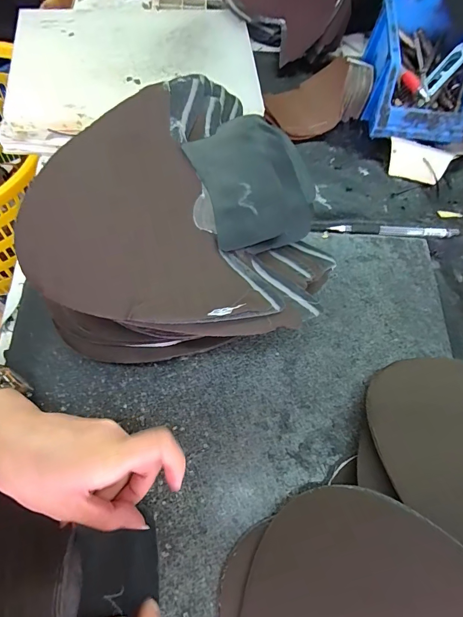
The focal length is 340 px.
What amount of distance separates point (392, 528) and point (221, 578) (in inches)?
4.92

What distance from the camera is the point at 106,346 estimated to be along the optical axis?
10.41 inches

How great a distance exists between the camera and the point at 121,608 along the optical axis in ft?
0.684

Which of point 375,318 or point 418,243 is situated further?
point 418,243

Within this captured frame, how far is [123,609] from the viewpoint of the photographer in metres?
0.208

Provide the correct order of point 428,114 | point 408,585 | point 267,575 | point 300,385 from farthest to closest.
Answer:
1. point 428,114
2. point 300,385
3. point 267,575
4. point 408,585

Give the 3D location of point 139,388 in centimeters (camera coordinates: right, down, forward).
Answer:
(-8.0, 7.1, 28.5)

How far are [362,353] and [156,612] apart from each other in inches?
10.17

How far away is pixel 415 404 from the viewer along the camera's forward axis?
28.6 cm

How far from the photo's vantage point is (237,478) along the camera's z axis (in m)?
0.261

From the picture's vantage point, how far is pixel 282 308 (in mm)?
234

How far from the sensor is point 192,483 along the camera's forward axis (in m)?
0.255

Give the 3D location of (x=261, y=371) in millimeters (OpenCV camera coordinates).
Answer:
(27, 59, 302)

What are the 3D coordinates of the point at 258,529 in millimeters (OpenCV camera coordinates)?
(21, 170, 243)

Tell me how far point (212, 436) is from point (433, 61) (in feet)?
1.631

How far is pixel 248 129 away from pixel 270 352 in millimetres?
183

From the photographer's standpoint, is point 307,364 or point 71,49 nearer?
point 307,364

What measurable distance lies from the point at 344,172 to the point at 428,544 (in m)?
0.382

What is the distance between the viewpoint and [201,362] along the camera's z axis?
30.0 centimetres

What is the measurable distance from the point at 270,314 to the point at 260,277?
29mm

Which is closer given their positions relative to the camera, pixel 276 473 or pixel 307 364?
pixel 276 473

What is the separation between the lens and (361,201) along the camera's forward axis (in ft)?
1.377

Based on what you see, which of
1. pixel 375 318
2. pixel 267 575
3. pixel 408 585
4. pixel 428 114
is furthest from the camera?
pixel 428 114
